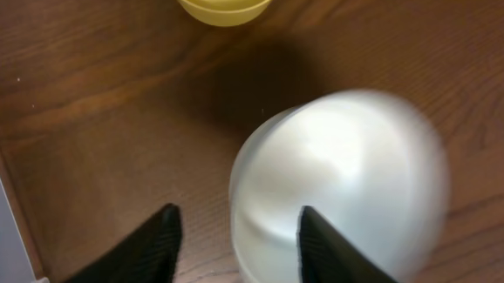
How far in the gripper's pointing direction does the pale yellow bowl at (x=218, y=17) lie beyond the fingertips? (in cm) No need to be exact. Approx. 18 cm.
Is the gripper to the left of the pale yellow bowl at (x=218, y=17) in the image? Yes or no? No.
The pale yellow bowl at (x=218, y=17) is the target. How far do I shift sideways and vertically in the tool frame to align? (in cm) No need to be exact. 2 cm left, then 5 cm up.
